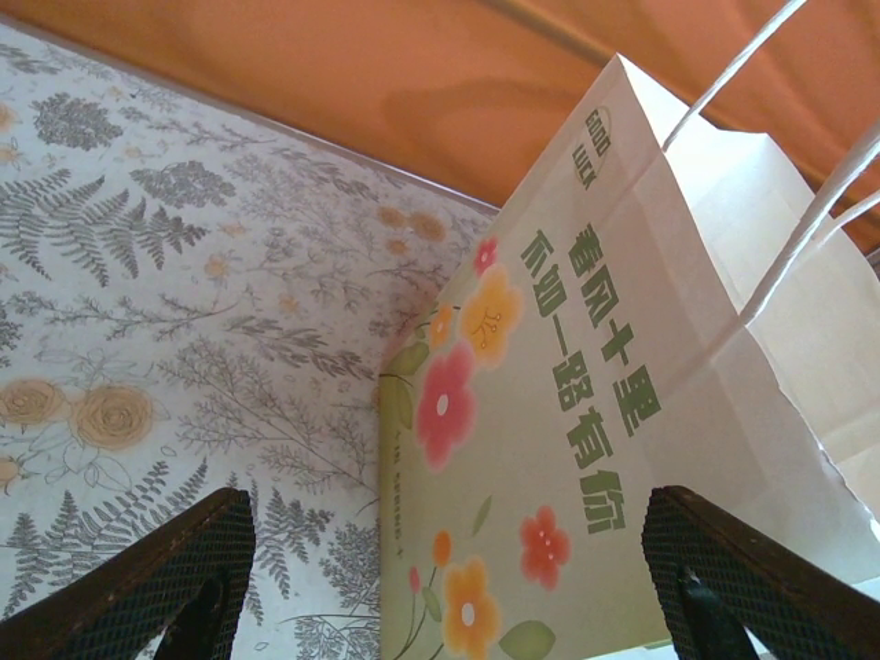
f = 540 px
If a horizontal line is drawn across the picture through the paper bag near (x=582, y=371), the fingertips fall below it.
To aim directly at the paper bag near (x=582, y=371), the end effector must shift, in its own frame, down.
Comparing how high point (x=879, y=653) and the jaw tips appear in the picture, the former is lower.
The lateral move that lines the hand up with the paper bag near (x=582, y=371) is 0.050 m to the right.
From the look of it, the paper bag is 0.199 m from the camera.
